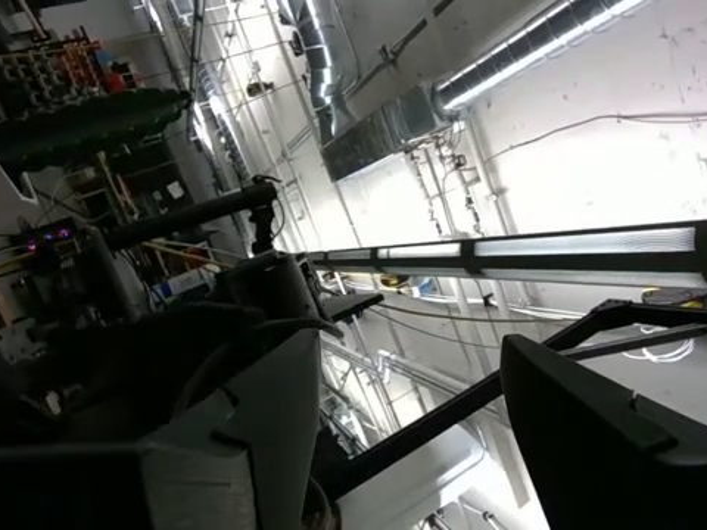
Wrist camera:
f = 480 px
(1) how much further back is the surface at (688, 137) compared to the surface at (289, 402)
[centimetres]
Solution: 186
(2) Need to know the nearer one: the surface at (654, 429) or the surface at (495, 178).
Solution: surface at (654, 429)
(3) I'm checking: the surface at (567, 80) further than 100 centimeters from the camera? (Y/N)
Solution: Y
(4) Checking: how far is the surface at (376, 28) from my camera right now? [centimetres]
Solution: 368
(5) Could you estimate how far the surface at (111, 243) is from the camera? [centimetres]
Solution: 108
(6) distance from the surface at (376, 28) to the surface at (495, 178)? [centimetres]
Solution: 160
